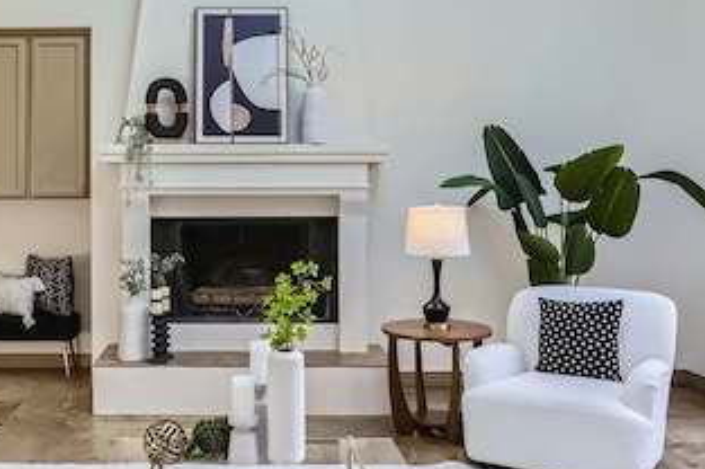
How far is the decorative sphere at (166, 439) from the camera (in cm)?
305.3
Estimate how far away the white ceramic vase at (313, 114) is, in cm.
563.3
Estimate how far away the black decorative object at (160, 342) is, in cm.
543.4
